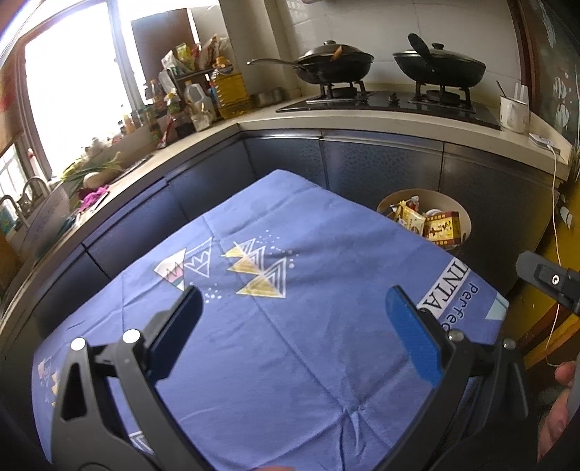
i need the depth for the spot at pixel 351,111
Give it in centimetres.
Answer:
56.3
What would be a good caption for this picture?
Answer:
A kitchen with a cloth-covered table in front of a counter and a stove holding two lidded pans.
Is the beige round bin at 465,217 or the L-shaped counter at 363,120 the nearer one?
Answer:
beige round bin
closer one? the spot at pixel 159,144 / the blue tablecloth at 290,344
Answer:
blue tablecloth at 290,344
Find the depth of the point at 443,228. Give it in centimetres.
Answer:
33.5
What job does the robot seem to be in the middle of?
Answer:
No particular task is clear, since the grippers are just held over the table without anything visible in their grasp.
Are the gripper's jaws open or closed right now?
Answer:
The gripper looks open, with its dark jaws spread apart.
